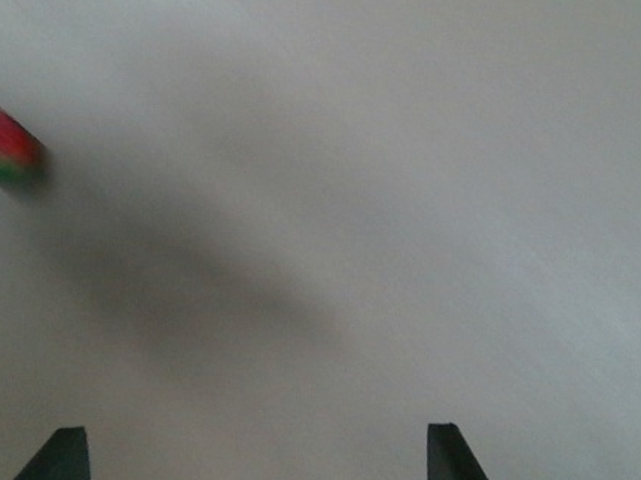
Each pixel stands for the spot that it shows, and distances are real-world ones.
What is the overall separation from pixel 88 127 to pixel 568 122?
0.772 feet

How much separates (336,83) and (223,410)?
0.17m

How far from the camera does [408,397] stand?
11.10 inches

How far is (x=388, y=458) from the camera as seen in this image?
283 mm

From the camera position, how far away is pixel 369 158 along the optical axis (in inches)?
11.02

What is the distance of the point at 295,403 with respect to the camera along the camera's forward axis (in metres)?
0.28

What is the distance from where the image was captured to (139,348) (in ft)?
0.93

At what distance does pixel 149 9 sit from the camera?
28.2 centimetres

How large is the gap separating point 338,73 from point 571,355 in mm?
176

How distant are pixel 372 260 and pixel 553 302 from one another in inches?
3.48

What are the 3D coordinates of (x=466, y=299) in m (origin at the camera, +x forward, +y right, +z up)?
(0.280, 0.070, -0.028)

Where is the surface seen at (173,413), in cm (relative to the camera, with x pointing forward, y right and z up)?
(28.4, -7.3, -8.6)

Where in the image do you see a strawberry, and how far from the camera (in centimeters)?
[0,147], 27.6 centimeters

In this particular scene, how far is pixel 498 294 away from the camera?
0.28 meters

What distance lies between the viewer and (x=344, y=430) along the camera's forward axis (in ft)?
0.93
